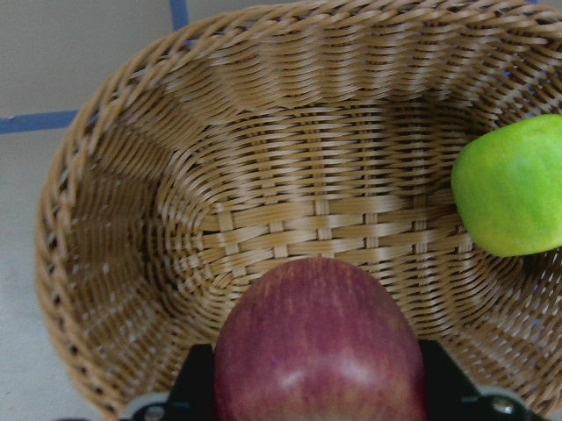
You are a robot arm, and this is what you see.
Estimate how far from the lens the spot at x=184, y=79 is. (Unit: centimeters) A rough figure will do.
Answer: 20 centimeters.
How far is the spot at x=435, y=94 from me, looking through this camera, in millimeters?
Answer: 266 millimeters.
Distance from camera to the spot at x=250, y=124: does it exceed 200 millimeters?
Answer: Yes.
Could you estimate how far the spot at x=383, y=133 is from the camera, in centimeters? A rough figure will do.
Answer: 26 centimeters.
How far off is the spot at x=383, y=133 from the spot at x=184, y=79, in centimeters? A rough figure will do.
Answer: 13 centimeters.
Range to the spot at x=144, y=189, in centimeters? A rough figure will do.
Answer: 24 centimeters.
